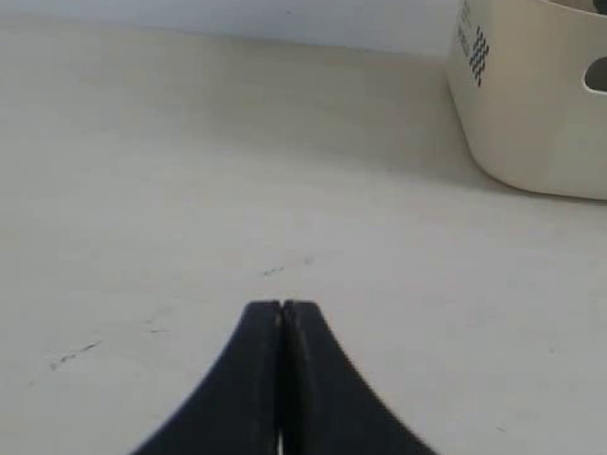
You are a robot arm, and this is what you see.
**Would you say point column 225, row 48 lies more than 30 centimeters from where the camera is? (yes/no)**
Yes.

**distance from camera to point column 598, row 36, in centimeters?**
39 centimeters.

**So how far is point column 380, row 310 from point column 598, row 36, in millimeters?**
216 millimeters.

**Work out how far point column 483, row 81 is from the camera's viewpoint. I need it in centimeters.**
48 centimeters.

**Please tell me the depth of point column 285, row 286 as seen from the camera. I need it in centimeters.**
38 centimeters.

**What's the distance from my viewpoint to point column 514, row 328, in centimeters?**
37 centimeters.

